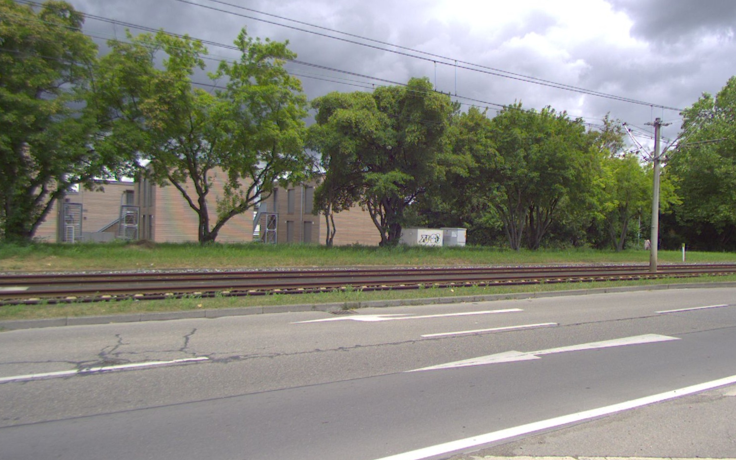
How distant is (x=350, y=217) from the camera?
1635 inches

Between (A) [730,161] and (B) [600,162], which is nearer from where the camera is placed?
(B) [600,162]

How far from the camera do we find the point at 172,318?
316 inches

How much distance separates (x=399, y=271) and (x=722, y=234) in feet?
201

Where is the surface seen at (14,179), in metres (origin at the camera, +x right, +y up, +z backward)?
(-11.25, 1.55, -16.25)

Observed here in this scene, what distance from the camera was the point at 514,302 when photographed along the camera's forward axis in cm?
1051

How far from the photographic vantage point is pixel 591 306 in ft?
33.6

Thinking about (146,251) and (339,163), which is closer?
(146,251)

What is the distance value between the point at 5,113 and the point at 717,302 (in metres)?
20.4

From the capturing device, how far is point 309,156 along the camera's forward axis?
22879mm

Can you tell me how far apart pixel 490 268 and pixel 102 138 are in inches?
594

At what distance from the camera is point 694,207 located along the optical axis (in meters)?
47.2

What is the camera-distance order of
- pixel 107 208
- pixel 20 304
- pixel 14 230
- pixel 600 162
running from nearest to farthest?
pixel 20 304 < pixel 14 230 < pixel 600 162 < pixel 107 208

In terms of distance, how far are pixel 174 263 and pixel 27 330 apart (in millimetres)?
9685

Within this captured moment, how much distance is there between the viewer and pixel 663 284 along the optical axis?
14953 mm

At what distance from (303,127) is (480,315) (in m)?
15.7

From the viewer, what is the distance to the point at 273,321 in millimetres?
7893

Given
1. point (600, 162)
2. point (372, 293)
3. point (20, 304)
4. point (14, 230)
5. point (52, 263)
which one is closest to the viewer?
point (20, 304)

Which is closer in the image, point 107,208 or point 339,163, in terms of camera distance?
point 339,163

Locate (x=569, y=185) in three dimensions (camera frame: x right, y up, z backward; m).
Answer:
(12.56, 2.69, -29.55)

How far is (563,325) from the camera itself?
7.94m

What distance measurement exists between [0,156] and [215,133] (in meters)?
6.61

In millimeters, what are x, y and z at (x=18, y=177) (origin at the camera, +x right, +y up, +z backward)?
(-10982, 1582, -16048)
